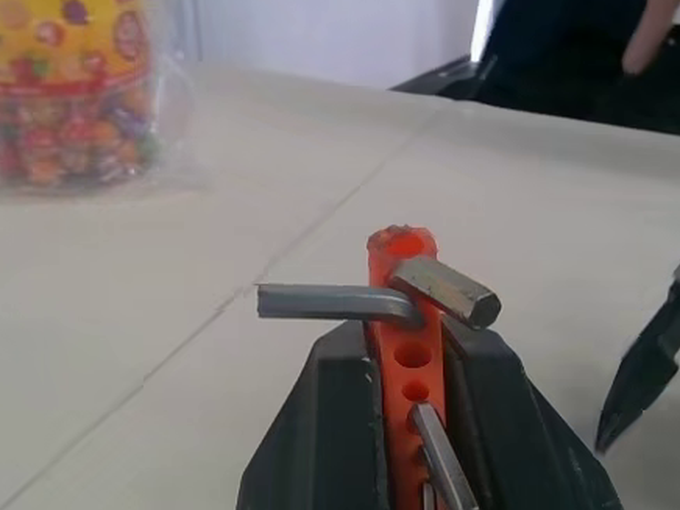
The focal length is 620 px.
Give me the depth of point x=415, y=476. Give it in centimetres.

6.9

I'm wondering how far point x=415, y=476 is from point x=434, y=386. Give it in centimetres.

1.1

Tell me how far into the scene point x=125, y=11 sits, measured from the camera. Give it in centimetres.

43.1

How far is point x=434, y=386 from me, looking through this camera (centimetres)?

7.5

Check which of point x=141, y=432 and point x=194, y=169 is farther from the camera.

point x=194, y=169

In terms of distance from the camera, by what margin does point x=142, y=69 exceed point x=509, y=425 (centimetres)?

39.3

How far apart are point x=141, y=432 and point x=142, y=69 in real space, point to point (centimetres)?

29.8

